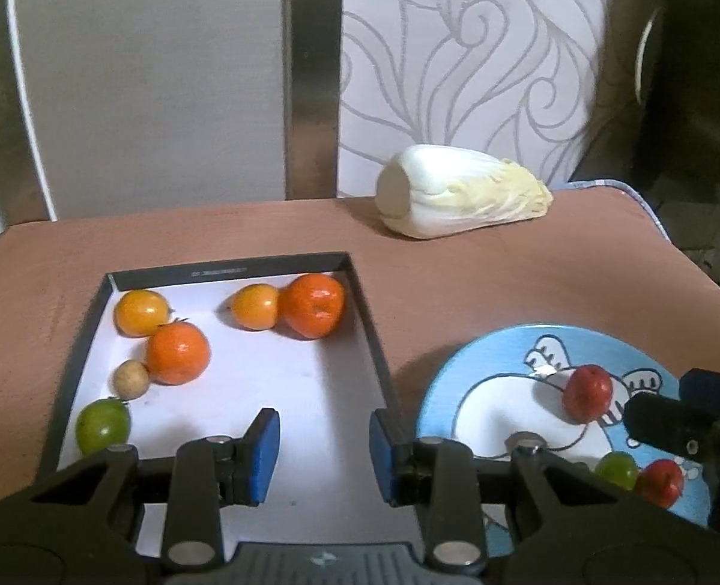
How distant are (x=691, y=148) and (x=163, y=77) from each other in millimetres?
791

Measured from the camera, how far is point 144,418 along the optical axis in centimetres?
23.1

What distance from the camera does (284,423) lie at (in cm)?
24.0

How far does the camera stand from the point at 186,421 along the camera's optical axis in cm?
23.3

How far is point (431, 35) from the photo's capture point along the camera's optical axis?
1.583ft

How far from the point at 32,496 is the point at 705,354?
0.452m

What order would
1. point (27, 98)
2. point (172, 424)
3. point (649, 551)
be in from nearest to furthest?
point (649, 551) → point (172, 424) → point (27, 98)

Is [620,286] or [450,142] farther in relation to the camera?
[450,142]

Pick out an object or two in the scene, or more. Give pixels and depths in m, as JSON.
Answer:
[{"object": "white floor", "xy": [316, 394], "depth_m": 0.258}, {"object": "small green fruit", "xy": [617, 468], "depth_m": 0.200}, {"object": "small tan round fruit", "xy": [130, 379], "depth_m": 0.232}, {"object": "green round fruit", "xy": [104, 425], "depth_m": 0.199}, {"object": "red fruit", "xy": [588, 393], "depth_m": 0.236}, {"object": "brown tabletop", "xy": [446, 275], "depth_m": 0.369}]

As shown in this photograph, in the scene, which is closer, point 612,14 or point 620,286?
point 620,286

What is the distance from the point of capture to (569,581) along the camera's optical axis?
4.9 centimetres

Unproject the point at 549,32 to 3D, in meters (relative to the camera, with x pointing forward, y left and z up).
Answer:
(0.509, -0.269, 0.361)

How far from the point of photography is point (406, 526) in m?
0.195

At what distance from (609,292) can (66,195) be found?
0.568 meters

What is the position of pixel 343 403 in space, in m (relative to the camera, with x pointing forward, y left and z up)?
(0.254, 0.009, -0.064)

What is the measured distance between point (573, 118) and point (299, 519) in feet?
2.170

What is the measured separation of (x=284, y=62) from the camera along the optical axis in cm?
40.9

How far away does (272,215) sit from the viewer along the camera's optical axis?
1.412 feet
